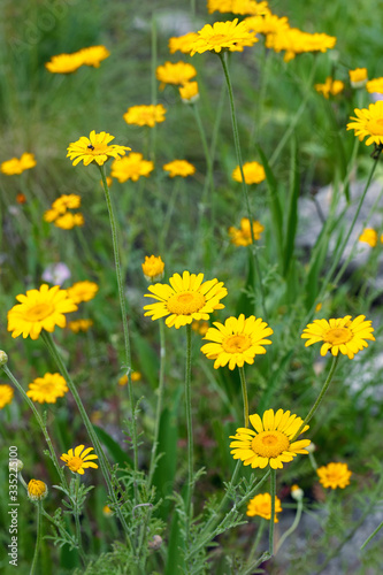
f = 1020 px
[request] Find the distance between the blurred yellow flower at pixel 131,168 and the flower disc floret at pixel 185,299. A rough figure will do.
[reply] 24 cm
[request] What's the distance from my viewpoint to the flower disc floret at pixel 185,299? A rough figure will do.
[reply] 50 cm
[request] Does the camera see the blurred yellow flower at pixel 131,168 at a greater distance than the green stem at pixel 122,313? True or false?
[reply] true
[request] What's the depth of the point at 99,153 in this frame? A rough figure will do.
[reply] 51 cm
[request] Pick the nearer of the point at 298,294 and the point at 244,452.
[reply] the point at 244,452
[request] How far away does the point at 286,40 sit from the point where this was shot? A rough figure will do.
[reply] 72 cm
